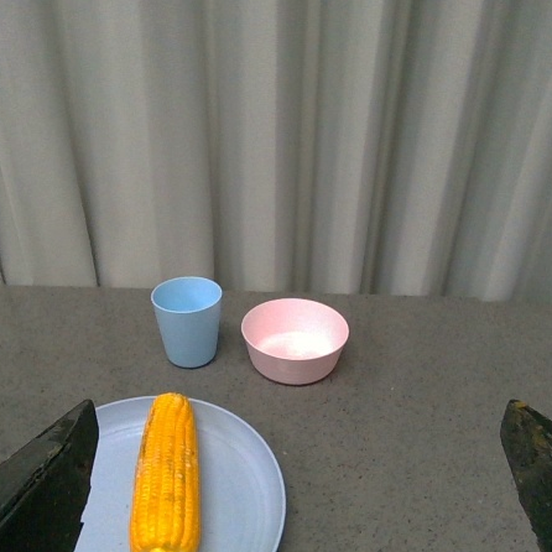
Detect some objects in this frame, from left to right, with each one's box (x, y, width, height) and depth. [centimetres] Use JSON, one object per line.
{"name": "blue cup", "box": [151, 277, 72, 91], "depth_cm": 59.1}
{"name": "pink bowl", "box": [241, 298, 108, 87], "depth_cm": 60.2}

